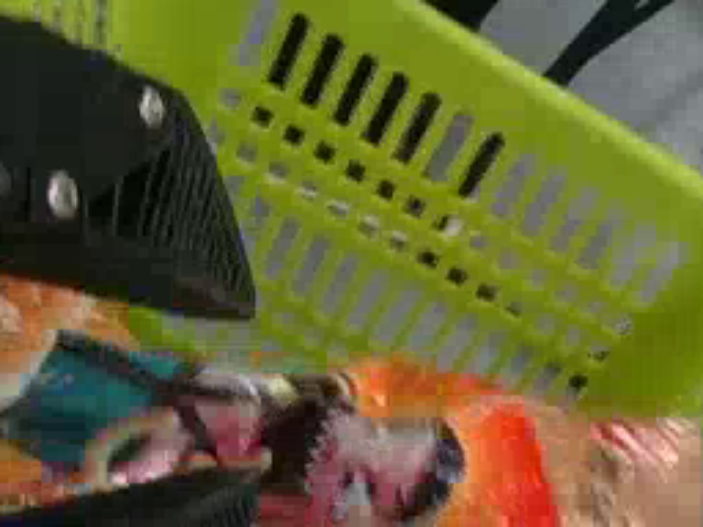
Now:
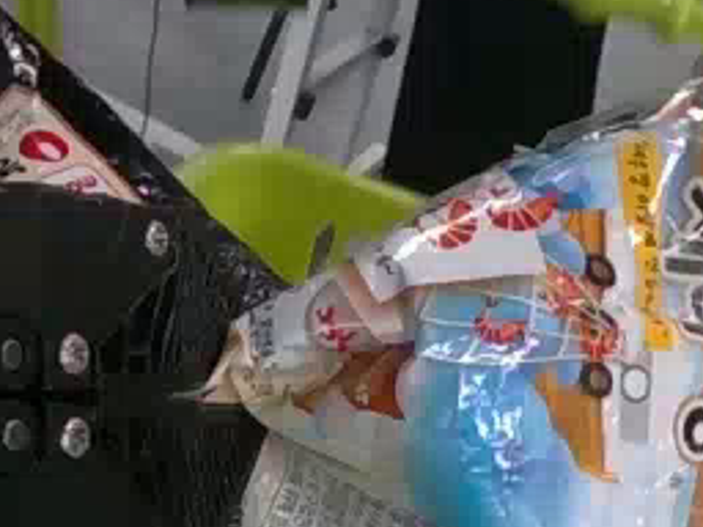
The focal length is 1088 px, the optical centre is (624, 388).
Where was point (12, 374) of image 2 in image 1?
on the gripper
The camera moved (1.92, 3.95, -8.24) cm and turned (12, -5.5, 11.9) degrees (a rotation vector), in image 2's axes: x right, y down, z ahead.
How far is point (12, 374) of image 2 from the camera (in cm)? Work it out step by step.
Match in image 1: it moves with the camera, so can't triangulate
Depth ~ 12.0 cm
